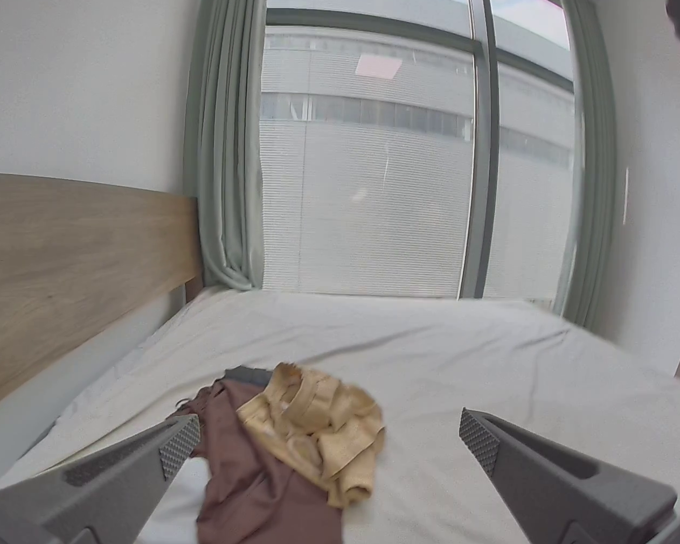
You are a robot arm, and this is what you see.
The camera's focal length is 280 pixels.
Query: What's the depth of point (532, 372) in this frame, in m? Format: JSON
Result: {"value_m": 0.76}
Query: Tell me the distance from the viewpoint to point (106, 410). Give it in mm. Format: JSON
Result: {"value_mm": 433}
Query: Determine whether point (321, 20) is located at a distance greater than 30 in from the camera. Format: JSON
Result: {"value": true}
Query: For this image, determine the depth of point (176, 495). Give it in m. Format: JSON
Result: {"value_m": 0.28}
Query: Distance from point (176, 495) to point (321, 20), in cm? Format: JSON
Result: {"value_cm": 209}
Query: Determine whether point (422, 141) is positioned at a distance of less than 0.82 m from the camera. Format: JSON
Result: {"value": false}
